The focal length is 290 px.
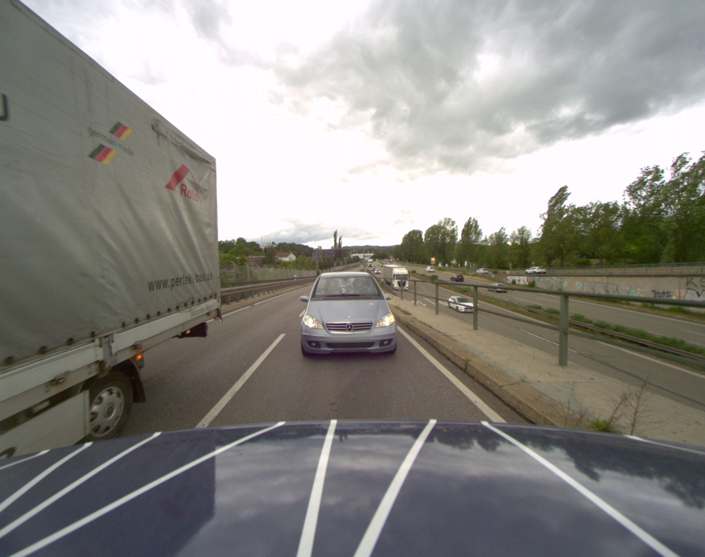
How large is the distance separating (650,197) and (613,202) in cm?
611

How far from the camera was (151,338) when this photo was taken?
9.56 ft

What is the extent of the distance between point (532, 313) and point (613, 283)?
57.1 feet

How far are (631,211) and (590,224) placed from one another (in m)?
7.28

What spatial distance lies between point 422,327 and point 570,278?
4936 cm

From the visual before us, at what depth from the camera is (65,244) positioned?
6.24 feet

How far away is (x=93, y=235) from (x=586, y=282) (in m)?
54.0

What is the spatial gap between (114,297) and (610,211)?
6437cm

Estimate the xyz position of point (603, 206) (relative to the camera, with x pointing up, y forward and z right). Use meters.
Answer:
(12.41, 52.92, 42.51)

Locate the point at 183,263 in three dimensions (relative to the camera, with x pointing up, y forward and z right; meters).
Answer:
(0.19, 3.58, -2.17)

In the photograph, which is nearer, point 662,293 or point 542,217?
point 662,293

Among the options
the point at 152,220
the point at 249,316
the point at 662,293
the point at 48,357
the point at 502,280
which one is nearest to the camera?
the point at 48,357

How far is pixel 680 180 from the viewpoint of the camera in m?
47.0

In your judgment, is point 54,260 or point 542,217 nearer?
point 54,260

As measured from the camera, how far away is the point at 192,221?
12.5ft

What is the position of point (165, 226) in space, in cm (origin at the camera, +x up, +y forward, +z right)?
(59, 317, -212)

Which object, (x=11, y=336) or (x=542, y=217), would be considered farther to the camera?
(x=542, y=217)

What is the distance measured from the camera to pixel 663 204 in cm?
4716

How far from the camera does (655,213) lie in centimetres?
4637

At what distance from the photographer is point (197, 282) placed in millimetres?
3927

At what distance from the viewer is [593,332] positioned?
2429 centimetres

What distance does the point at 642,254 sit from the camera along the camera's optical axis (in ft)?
193

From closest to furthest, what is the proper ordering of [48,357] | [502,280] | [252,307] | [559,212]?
[48,357]
[252,307]
[559,212]
[502,280]
